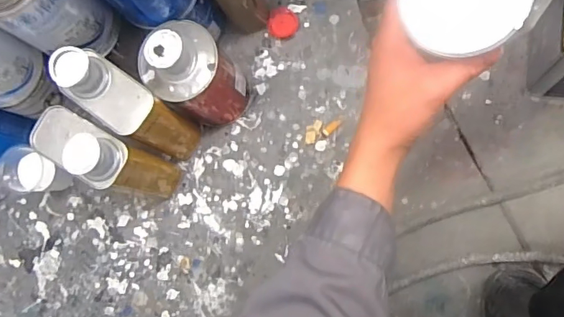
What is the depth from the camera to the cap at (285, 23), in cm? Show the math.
Edge pixels: (283, 6), (283, 40)
Physical span across the line of sight ≈ 4.9 cm
Span in pixels = 40 − 6 = 34 px
Focal length ≈ 480 px
Depth = focal length × physical span ÷ span in pixels = 480 × 4.9 ÷ 34 = 69.2 cm
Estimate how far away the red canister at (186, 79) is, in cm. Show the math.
Edge pixels: (150, 31), (235, 121)
Physical span across the line of sight ≈ 16.2 cm
Span in pixels = √((235 − 150)² + (121 − 31)²) = 124 px
Depth = focal length × physical span ÷ span in pixels = 480 × 16.2 ÷ 124 = 62.7 cm
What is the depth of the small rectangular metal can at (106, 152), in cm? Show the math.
Edge pixels: (35, 124), (172, 194)
Physical span across the line of sight ≈ 19.9 cm
Span in pixels = √((172 − 35)² + (194 − 124)²) = 154 px
Depth = focal length × physical span ÷ span in pixels = 480 × 19.9 ÷ 154 = 62.0 cm
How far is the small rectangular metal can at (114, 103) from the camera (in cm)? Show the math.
Edge pixels: (53, 52), (192, 156)
Physical span across the line of sight ≈ 22.4 cm
Span in pixels = √((192 − 53)² + (156 − 52)²) = 174 px
Depth = focal length × physical span ÷ span in pixels = 480 × 22.4 ÷ 174 = 61.8 cm
